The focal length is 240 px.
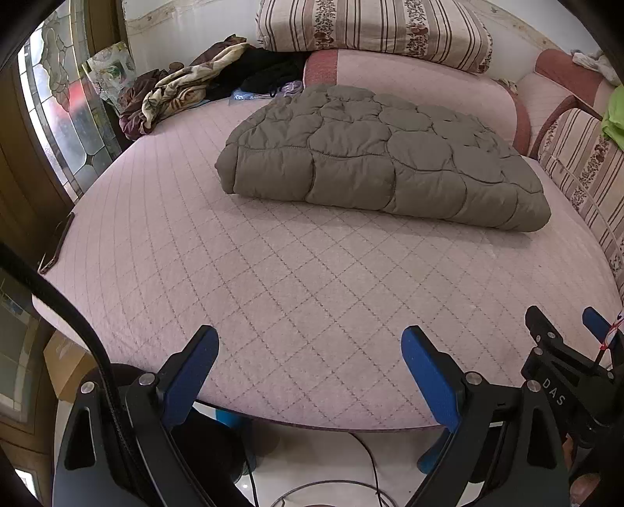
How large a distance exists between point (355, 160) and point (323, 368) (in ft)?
0.732

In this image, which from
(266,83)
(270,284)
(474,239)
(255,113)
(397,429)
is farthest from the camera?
(266,83)

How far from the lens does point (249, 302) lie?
0.764ft

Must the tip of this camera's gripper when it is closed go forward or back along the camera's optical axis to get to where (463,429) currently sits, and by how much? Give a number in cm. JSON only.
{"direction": "back", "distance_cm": 8.5}

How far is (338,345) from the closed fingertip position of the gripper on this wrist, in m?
0.092

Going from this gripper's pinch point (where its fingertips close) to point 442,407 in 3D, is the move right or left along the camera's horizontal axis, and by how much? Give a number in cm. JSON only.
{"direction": "right", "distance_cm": 4.7}

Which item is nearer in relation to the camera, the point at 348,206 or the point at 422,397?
the point at 422,397

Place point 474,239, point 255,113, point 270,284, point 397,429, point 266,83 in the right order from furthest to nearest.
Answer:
point 266,83 → point 255,113 → point 474,239 → point 270,284 → point 397,429

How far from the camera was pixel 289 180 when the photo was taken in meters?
0.273

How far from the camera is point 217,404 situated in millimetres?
184

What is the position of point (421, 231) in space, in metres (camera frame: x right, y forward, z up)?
(0.150, 0.299, 0.040)

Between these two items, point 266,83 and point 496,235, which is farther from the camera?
point 266,83

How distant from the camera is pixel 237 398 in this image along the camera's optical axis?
186 mm

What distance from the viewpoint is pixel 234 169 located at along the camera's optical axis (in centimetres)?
27.5

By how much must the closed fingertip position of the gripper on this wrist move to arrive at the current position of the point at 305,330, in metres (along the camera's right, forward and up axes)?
(-0.004, 0.087, -0.030)

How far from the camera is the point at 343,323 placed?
8.65 inches

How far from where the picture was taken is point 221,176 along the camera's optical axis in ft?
0.936

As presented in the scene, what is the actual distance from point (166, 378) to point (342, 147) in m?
0.273

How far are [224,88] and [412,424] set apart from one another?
0.983 metres

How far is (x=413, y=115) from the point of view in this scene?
0.327 m

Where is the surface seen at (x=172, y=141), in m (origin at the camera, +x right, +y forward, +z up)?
(-0.361, 0.493, 0.311)

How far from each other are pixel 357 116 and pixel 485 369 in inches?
14.69

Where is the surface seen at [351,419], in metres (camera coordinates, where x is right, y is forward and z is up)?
(0.036, 0.177, -0.140)

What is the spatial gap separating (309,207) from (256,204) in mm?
77

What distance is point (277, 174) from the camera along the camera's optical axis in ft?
0.879

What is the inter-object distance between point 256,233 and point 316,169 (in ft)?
0.348

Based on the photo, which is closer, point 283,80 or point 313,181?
point 313,181
